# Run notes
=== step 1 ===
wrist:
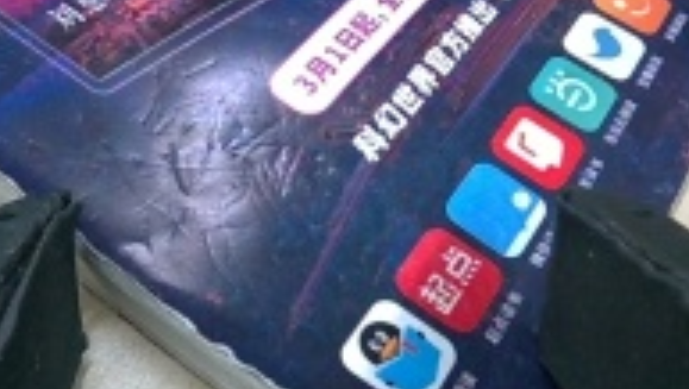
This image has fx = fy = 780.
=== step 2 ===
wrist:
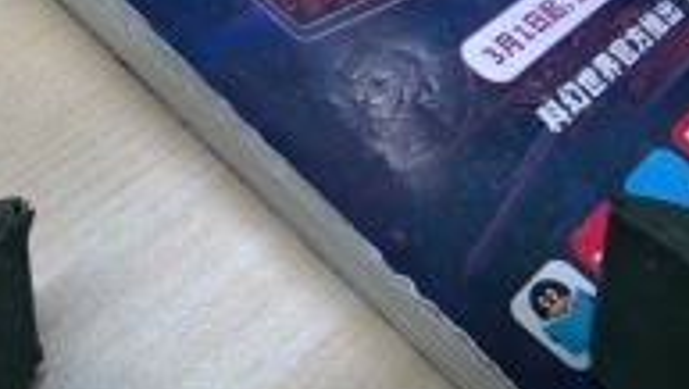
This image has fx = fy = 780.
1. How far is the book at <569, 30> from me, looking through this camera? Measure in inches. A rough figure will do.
5 in.
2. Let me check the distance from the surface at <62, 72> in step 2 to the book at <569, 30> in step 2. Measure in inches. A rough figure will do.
3 in.
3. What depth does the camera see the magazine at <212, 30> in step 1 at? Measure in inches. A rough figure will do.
5 in.
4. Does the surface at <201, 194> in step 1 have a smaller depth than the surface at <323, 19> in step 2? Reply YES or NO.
YES.
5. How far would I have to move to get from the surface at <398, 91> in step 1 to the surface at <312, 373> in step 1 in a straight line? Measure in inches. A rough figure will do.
2 in.
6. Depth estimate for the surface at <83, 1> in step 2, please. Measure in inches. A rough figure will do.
5 in.
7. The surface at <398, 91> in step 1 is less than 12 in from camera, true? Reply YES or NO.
YES.
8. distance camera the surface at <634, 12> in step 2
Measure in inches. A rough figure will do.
6 in.
